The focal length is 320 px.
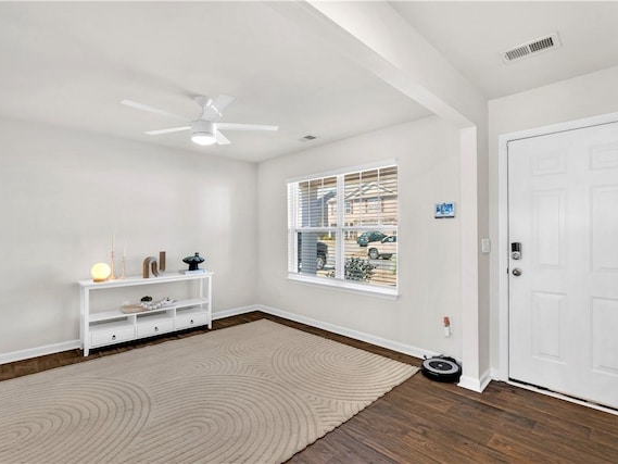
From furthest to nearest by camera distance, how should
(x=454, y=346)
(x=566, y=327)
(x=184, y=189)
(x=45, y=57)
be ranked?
1. (x=184, y=189)
2. (x=454, y=346)
3. (x=566, y=327)
4. (x=45, y=57)

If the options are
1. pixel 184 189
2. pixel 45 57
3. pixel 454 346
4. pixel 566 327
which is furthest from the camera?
pixel 184 189

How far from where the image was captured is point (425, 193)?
3415mm

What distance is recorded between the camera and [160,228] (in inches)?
175

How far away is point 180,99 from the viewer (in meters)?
2.86

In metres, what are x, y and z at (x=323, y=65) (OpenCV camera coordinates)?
(0.10, -1.20, 2.32)

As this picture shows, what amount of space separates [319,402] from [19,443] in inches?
77.9

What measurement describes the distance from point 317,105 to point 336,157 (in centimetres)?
127

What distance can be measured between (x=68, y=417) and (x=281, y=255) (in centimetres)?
325

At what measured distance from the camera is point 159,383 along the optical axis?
9.29 feet

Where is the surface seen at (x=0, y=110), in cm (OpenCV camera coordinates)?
(-304, -120, 313)

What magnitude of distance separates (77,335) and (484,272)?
449 centimetres

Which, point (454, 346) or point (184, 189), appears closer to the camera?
point (454, 346)

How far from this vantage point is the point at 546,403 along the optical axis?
2.50 metres

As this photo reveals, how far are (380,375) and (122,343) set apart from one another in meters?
3.05

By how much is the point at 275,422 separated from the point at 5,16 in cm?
297

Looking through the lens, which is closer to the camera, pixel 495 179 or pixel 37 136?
pixel 495 179

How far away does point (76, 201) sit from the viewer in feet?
12.4

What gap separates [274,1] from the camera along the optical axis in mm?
1257

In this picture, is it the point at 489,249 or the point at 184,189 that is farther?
the point at 184,189

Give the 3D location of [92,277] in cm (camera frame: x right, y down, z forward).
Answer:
(-263, 55, 386)

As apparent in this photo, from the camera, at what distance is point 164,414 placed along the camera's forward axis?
2.34m

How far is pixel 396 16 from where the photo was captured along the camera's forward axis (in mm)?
1818
